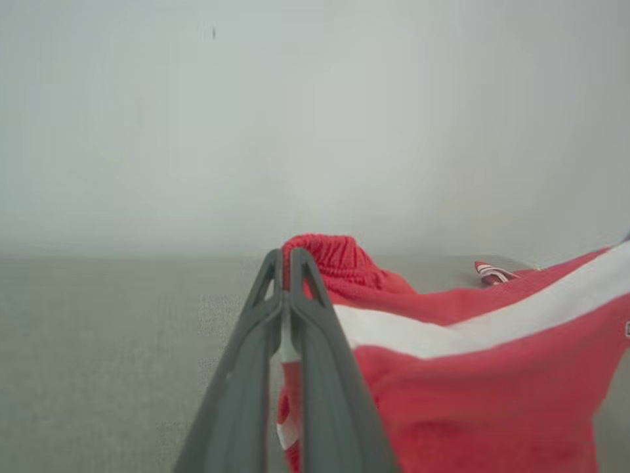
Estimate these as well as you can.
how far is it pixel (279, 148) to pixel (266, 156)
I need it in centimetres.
2.3 centimetres
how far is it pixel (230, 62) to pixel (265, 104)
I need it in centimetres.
7.4 centimetres
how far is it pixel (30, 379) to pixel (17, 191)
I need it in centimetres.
32.1 centimetres
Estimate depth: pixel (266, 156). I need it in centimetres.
51.3 centimetres
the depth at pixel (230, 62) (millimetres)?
431 millimetres
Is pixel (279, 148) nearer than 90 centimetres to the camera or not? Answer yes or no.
Yes
